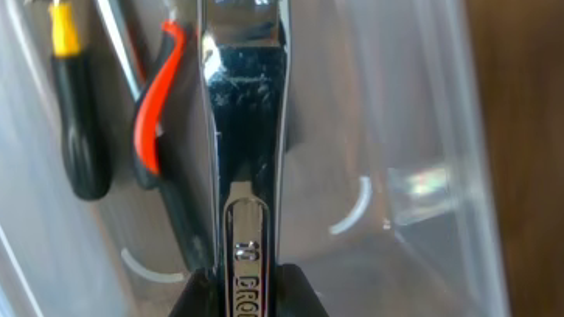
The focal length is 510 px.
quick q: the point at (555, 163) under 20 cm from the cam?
No.
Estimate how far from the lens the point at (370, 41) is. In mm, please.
Roughly 273 mm.
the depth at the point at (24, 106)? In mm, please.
Roughly 253 mm.
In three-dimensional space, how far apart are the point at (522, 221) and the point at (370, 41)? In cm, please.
Roughly 15.2 cm.
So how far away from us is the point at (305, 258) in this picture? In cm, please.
Roughly 30.7 cm.
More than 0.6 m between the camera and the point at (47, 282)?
No.
